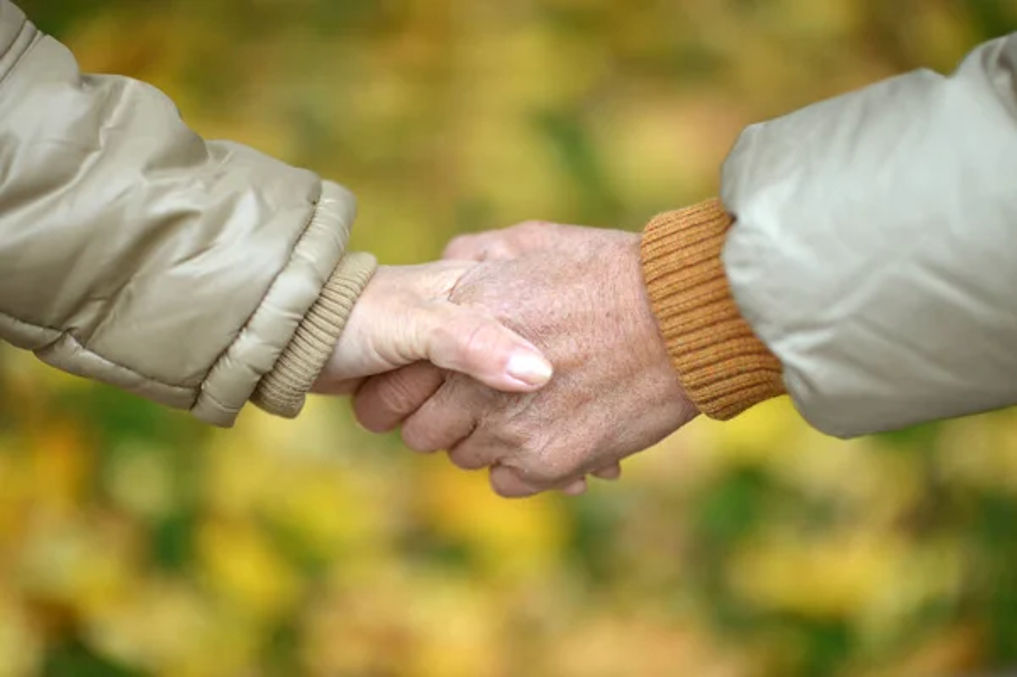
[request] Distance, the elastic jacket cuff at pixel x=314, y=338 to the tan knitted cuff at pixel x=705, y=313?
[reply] 14.9 cm
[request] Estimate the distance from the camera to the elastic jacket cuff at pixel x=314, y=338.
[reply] 65.7 cm
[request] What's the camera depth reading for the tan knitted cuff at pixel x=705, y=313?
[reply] 63.6 cm
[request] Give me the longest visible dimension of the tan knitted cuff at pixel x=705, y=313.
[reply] 7.9 cm
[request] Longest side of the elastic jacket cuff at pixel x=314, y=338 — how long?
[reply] 7.1 cm
